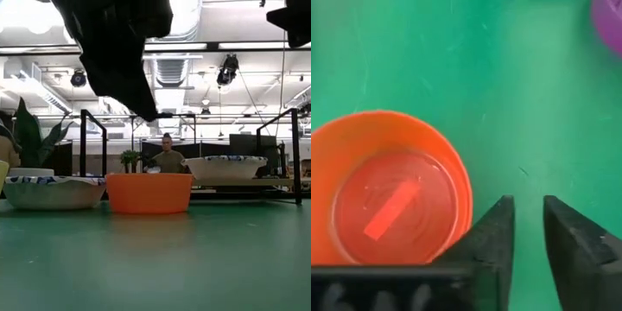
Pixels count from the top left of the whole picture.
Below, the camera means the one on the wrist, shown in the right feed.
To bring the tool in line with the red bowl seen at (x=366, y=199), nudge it left.
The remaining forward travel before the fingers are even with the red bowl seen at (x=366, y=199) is 8.0 cm.
